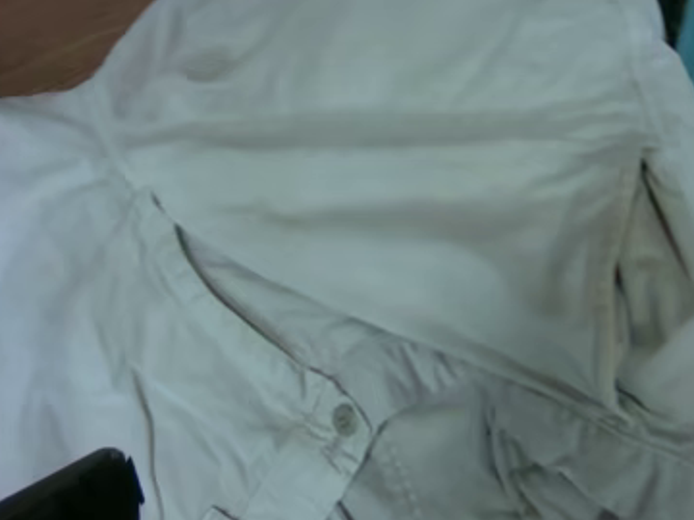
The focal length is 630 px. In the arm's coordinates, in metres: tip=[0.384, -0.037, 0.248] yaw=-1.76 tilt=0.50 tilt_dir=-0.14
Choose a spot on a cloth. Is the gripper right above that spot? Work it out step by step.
Cloth: at (338, 264)
Going straight down, the gripper lands at: (443, 350)
Error right in the image ~ -0.060 m
Error up in the image ~ 0.049 m
Image right, in the arm's axes = (cos(yaw), sin(yaw)) = (cos(-1.76), sin(-1.76)) = (-0.188, -0.982)
Image up, in the arm's axes = (-sin(yaw), cos(yaw)) = (0.982, -0.188)
Move = error right * image right + error up * image up = -0.060 * (-0.188, -0.982) + 0.049 * (0.982, -0.188) = (0.059, 0.050) m
Target = tip + move = (0.384, -0.037) + (0.059, 0.050) = (0.443, 0.013) m
Distance to move = sqrt(0.059**2 + 0.050**2) = 0.077 m
Lined up (within 0.02 m)? 0.077 >= 0.02, so no
